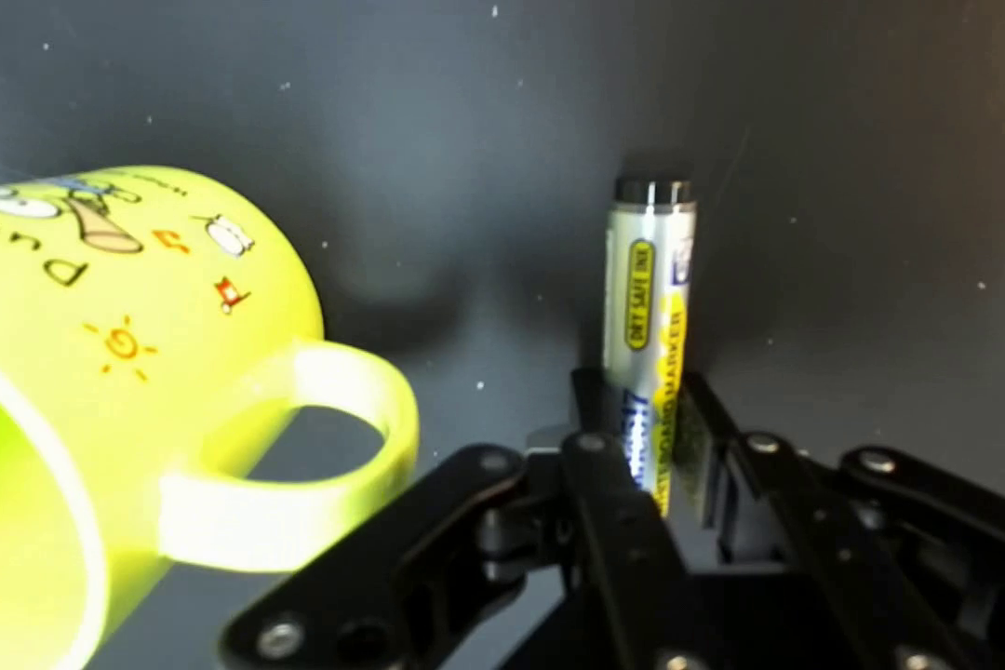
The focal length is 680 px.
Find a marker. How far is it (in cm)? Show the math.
Location: (653, 210)
Edge pixels: (603, 340), (683, 347)
Apparent size = √((683 - 603)² + (347 - 340)²) = 80 px
Actual size ≈ 1.8 cm
Depth = focal length · actual size / apparent size = 680 · 1.8 / 80 = 15.3 cm
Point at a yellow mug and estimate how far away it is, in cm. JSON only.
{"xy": [128, 359], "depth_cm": 10.8}
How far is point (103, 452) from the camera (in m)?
0.10
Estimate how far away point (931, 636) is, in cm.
7.3
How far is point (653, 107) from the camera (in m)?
0.16
